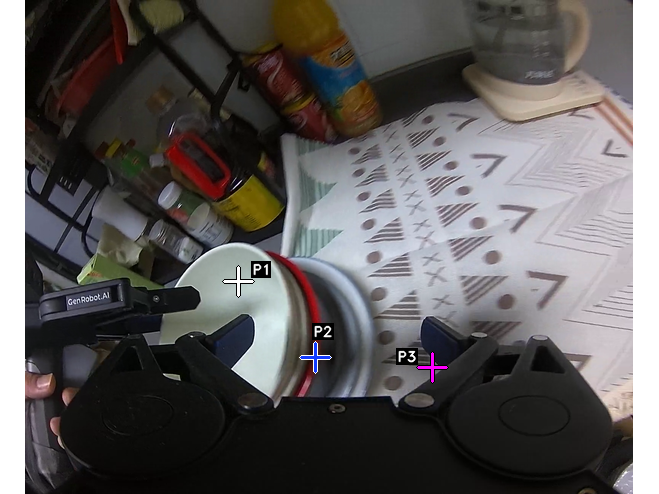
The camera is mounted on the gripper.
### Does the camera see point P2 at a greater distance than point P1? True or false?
False.

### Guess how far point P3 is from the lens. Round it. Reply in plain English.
It's 9 inches away.

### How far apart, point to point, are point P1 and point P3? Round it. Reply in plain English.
Looks like 8 inches.

